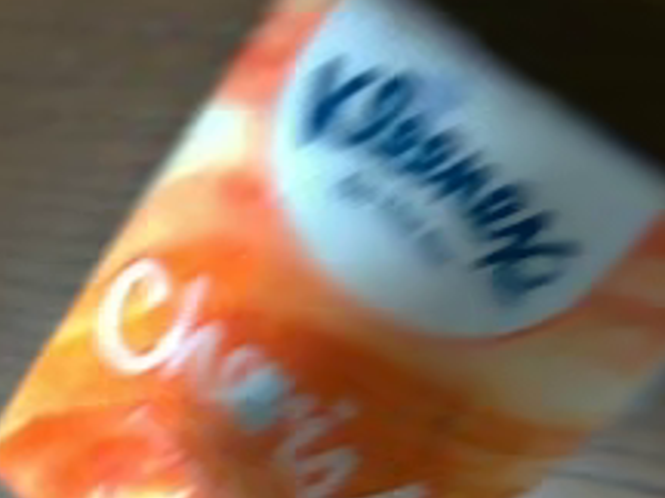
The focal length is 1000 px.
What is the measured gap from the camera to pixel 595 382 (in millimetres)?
105

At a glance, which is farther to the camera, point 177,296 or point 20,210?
point 20,210

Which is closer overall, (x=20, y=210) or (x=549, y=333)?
(x=549, y=333)

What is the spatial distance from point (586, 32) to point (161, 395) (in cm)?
6.3

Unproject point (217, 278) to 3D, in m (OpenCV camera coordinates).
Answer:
(-0.013, 0.003, 0.111)

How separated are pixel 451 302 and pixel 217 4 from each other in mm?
53

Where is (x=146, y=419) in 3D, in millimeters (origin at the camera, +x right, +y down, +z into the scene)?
(-22, 20, 115)

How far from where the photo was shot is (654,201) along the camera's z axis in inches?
4.06

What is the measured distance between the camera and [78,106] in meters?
0.138

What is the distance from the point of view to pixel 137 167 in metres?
0.137

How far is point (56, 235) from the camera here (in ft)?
0.463

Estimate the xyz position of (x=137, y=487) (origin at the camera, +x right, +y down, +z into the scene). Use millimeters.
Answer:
(-23, 28, 116)

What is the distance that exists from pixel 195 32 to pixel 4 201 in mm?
37

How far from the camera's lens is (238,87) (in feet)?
0.361

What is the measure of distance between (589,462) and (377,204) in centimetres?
4.8

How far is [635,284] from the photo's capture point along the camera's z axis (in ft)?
0.338

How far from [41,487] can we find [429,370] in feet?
0.167

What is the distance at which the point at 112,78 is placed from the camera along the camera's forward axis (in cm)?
13.6

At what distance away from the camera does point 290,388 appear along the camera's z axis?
109 millimetres

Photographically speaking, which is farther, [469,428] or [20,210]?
[20,210]
